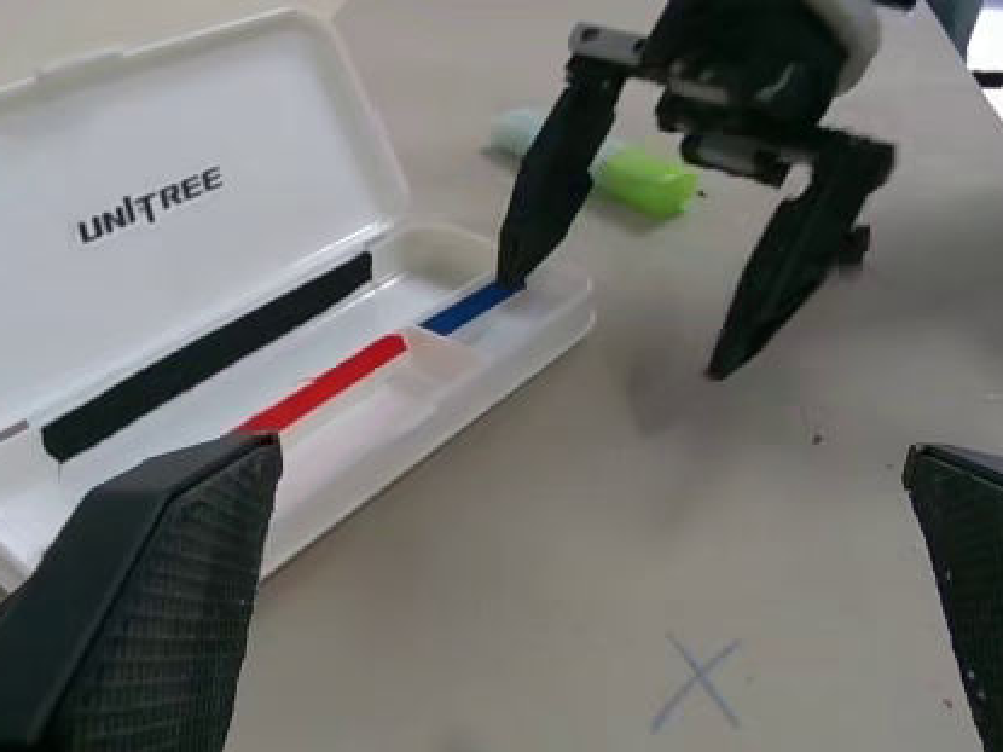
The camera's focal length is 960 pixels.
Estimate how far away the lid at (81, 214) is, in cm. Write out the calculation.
Physical size ≈ 8.2 cm
Opposite edges: (29, 78), (139, 365)
Apparent size = √((139 − 29)² + (365 − 78)²) = 307 px
Distance from the camera = focal length × physical size / apparent size = 960 × 8.2 / 307 = 25.6 cm
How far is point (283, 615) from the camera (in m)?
0.21
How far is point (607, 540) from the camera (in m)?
0.24
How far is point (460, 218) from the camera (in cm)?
37.1
